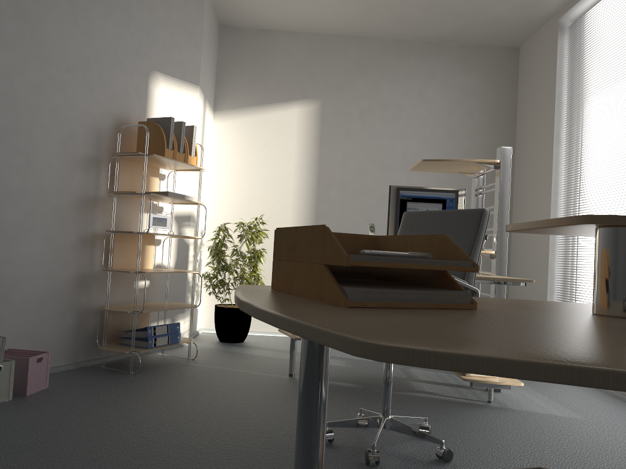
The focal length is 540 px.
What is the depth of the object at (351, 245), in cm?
92.3
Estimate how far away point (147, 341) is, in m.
3.642
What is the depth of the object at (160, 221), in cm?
370.8
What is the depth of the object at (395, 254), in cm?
82.8
